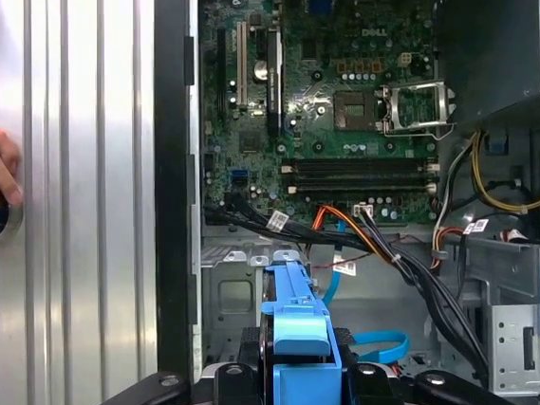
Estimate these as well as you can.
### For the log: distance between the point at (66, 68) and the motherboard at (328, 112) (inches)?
roughly 11.4 inches

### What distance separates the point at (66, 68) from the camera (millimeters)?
The point at (66, 68) sits about 408 millimeters away.

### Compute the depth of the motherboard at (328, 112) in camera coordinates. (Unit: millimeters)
393 millimeters.

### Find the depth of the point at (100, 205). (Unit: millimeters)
It's about 407 millimeters away.

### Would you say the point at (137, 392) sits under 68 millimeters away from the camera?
No

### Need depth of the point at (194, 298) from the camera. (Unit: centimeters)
Estimated at 23.7 centimeters.

